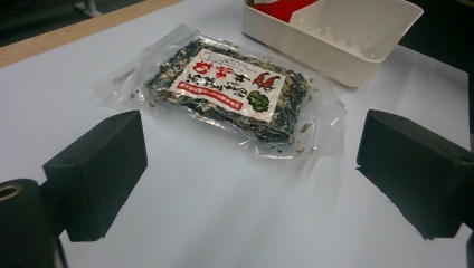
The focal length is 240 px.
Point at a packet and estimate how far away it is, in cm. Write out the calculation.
Position in the image: (192, 74)
Edges: (133, 59), (343, 135)
Span in pixels = √((343 - 133)² + (135 - 59)²) = 223 px
True span ≈ 28.1 cm
Depth = focal length × true span / span in pixels = 240 × 28.1 / 223 = 30.2 cm
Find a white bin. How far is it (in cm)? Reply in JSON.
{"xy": [341, 36], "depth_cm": 42.6}
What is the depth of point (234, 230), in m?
0.197
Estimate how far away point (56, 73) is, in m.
0.282
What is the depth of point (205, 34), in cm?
35.6
